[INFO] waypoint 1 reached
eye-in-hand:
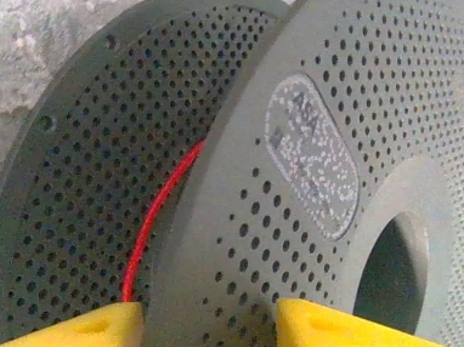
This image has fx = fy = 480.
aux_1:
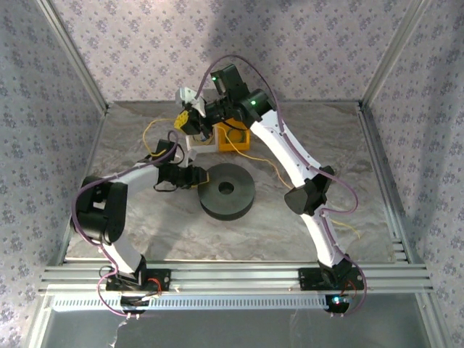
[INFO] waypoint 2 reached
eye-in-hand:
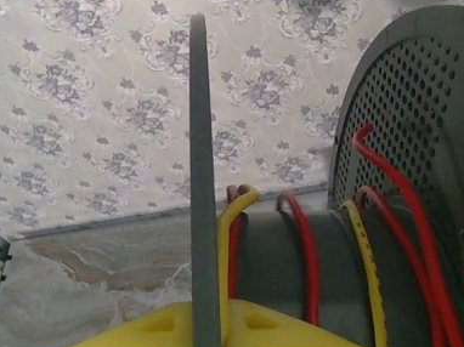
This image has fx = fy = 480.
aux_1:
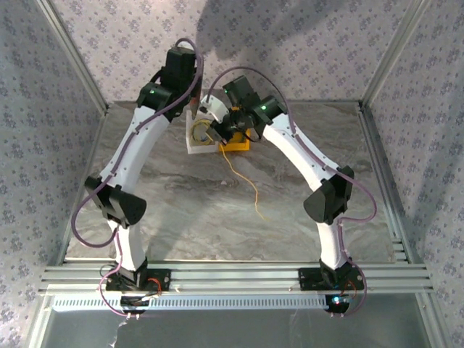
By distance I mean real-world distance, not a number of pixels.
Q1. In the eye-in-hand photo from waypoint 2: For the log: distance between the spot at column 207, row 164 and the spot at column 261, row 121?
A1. About 0.398 meters.

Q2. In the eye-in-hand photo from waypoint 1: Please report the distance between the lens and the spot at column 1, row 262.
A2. About 0.119 meters.

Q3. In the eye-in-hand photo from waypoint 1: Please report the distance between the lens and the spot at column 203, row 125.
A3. About 0.161 meters.

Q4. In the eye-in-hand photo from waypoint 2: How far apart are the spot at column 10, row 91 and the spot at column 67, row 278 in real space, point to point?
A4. About 0.255 meters.

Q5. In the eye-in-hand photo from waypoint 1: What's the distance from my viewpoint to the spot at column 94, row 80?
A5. About 0.129 meters.

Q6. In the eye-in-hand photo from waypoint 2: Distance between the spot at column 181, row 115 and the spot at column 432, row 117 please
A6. About 0.339 meters.

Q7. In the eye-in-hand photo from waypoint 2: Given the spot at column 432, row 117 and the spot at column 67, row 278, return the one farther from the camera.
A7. The spot at column 67, row 278.

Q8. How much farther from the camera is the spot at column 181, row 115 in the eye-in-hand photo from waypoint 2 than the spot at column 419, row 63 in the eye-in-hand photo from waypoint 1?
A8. 0.323 meters.

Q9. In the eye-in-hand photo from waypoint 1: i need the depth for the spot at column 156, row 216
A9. About 0.150 meters.

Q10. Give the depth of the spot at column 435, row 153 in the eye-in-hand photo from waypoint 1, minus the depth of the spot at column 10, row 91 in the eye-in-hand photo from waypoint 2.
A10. -0.270 meters.

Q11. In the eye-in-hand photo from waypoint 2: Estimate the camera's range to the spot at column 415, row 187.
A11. About 0.149 meters.

